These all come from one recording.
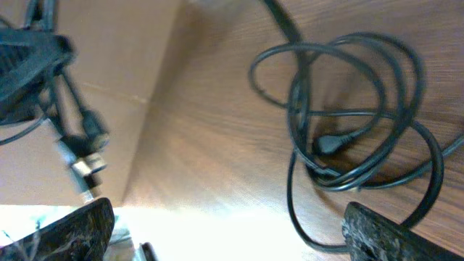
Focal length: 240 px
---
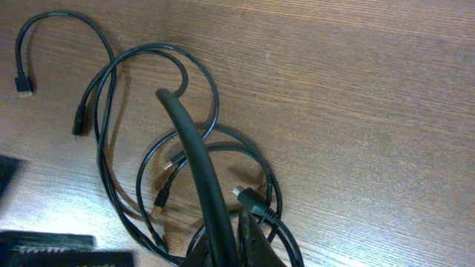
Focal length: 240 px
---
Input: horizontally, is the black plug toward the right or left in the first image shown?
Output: Right.
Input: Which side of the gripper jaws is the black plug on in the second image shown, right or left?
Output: Left.
